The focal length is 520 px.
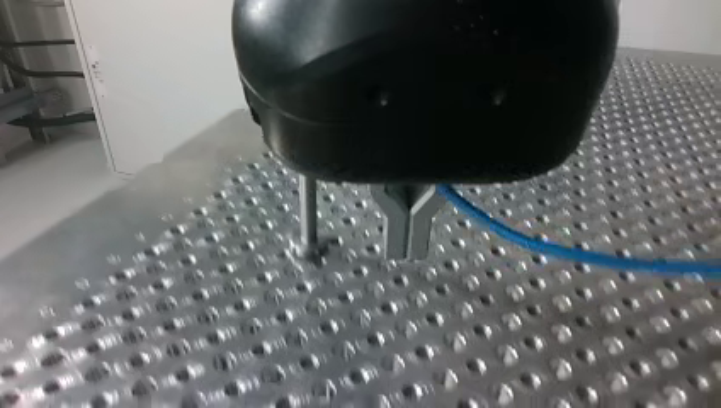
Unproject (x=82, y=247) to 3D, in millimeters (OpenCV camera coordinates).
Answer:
(-139, 16, 256)

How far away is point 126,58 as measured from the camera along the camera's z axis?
1484mm

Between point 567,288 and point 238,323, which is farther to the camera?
point 567,288

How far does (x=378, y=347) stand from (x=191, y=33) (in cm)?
137.3

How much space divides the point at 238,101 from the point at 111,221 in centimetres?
122.8

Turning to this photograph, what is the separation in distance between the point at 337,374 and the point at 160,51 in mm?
1456

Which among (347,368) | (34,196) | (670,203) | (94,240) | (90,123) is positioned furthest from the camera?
(90,123)

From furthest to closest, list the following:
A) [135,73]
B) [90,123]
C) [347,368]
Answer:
[90,123] → [135,73] → [347,368]

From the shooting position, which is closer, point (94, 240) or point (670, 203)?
point (94, 240)

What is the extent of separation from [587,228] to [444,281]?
97 mm

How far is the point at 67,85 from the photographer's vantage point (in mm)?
1846

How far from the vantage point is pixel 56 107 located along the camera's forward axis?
1.898m

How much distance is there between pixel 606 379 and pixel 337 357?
101 mm

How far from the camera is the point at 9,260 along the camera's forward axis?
0.245 metres

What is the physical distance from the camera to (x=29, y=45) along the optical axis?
5.607ft

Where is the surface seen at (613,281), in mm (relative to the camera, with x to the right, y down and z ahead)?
(117, 31, 245)

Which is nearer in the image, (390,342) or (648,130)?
(390,342)

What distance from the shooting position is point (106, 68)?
5.001 feet

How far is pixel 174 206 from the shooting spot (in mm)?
291

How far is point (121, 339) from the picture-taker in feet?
0.672

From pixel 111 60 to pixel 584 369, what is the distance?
1623 millimetres

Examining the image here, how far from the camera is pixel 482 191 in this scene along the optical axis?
1.034 feet

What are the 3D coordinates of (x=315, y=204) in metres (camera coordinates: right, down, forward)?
(-0.024, -0.005, 0.246)
